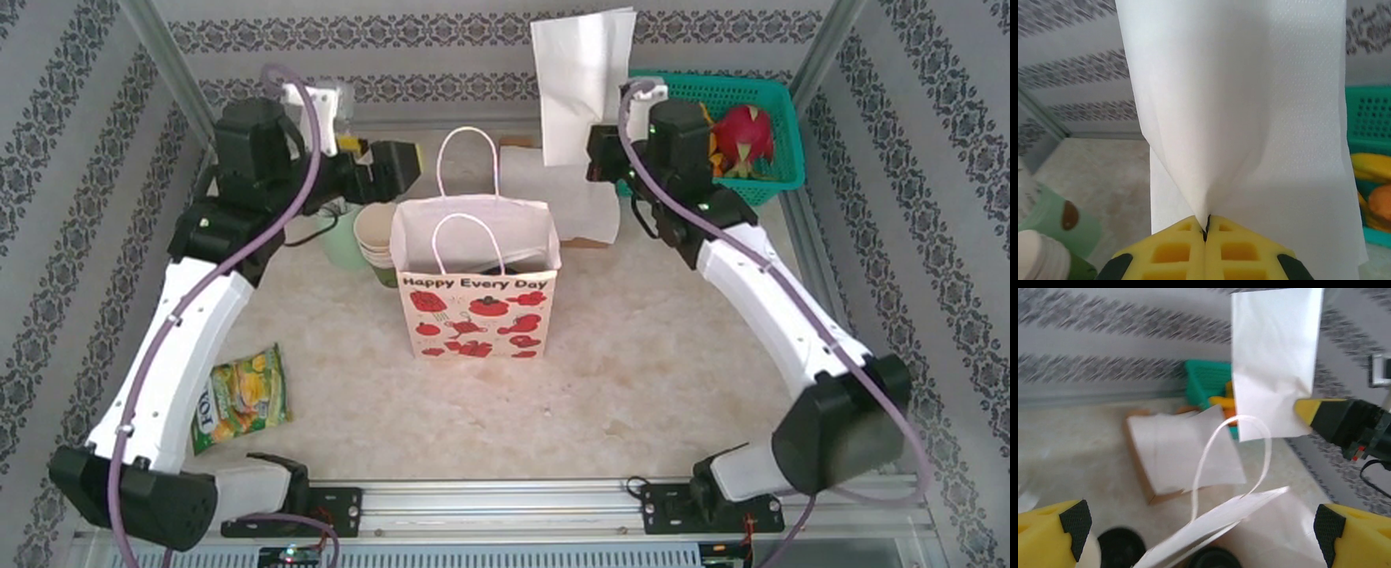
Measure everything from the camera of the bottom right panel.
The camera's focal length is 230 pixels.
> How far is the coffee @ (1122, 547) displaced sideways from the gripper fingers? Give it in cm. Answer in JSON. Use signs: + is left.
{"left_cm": 13.2}
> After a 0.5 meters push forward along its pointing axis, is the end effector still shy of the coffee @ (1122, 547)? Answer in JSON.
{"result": false}
